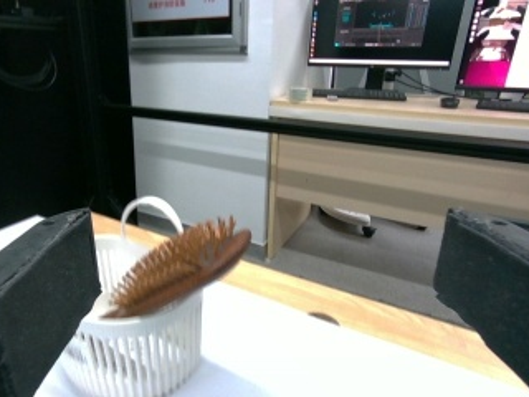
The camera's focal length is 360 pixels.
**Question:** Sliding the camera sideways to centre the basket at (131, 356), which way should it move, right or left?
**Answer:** left

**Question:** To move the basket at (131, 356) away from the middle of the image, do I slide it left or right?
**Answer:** left

